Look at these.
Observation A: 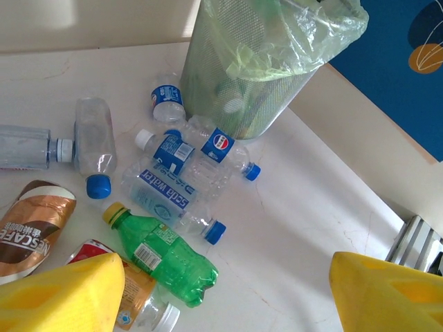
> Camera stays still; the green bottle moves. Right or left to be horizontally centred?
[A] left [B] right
B
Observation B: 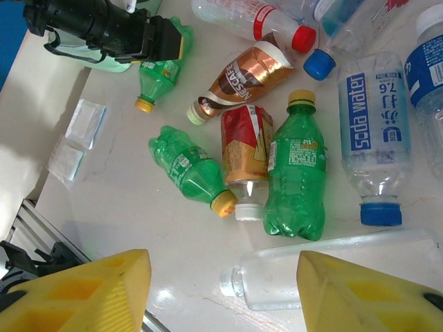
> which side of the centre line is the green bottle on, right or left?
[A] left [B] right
B
